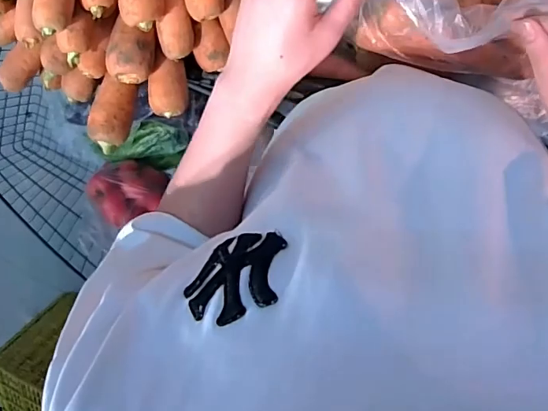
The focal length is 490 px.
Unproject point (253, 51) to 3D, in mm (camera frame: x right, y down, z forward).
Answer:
(-18, -111, 344)

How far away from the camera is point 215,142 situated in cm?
38.3

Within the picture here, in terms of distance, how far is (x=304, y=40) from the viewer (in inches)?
13.17

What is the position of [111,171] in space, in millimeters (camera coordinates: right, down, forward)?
(-387, -65, 1105)

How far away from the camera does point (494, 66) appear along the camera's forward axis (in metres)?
0.47

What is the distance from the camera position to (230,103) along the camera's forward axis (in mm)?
368

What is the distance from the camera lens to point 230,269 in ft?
0.83

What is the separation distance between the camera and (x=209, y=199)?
40.2 centimetres

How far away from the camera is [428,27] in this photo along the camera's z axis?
0.34 m

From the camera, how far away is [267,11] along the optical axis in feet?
1.07

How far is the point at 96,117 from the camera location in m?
0.54
